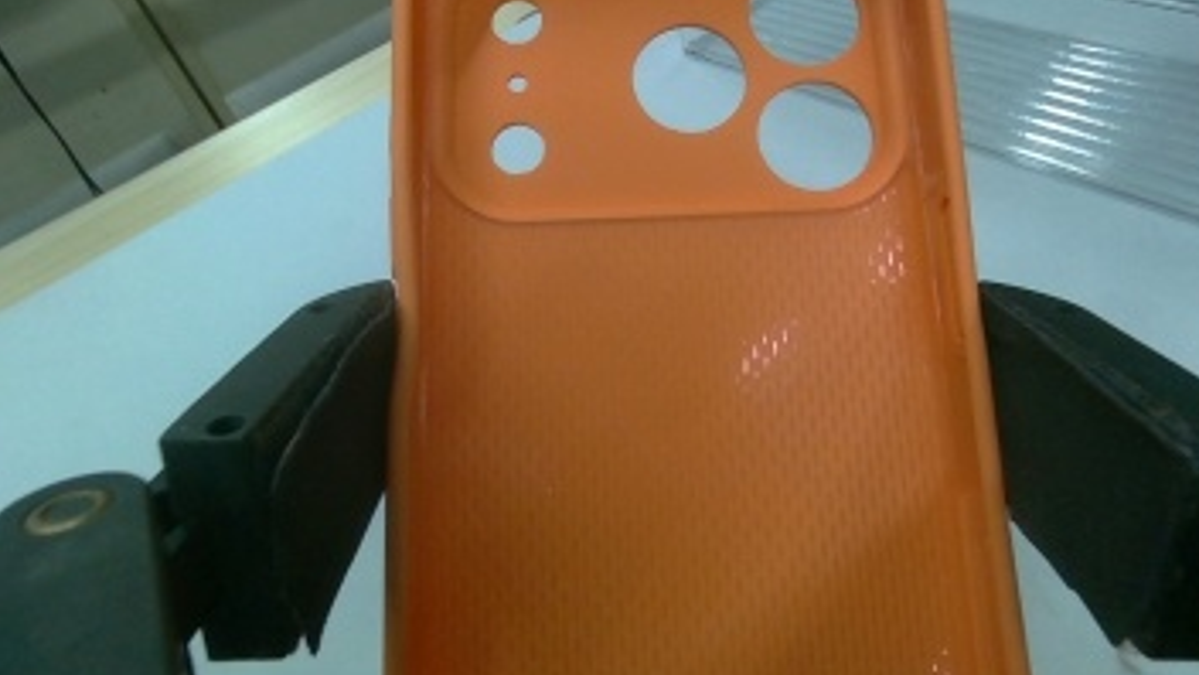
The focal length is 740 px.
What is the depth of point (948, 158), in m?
0.090
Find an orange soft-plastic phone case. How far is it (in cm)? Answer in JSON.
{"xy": [696, 509], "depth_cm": 9.0}
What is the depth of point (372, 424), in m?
0.084
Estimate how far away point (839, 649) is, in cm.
8.6
